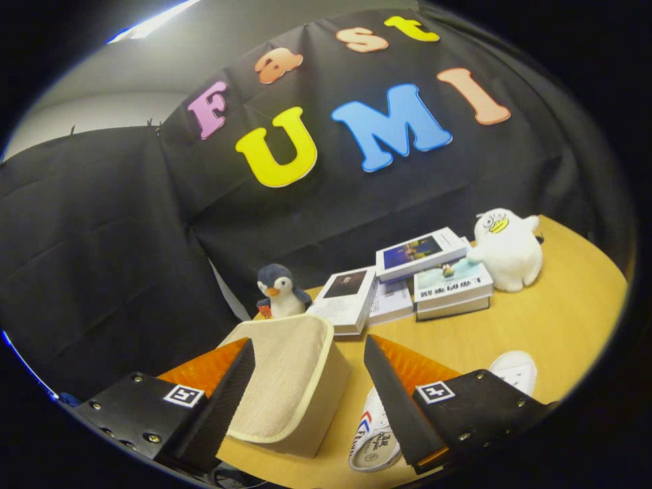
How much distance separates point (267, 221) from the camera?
97.7 cm

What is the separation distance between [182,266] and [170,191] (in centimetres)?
49.4

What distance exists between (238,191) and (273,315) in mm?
660

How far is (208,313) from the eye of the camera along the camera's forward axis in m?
1.036

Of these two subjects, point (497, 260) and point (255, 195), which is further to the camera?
point (255, 195)

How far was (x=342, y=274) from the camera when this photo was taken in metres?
0.753

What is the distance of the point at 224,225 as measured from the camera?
1.051 meters

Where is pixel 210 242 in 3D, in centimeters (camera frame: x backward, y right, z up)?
(-111.9, -63.8, 1.6)

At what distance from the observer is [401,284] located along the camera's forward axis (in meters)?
0.583

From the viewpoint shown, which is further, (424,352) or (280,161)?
(280,161)

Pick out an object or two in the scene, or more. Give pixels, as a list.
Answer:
- beige storage box (288,390)
- white shoe (374,435)

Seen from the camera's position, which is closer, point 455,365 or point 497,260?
point 455,365

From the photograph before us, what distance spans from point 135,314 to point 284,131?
1.099m

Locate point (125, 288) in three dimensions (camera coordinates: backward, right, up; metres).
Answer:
(-0.654, -0.857, -0.211)

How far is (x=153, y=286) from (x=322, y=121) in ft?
3.604

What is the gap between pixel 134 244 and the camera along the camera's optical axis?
75.2cm

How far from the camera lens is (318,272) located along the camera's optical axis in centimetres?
101.6

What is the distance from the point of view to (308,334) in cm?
32.8
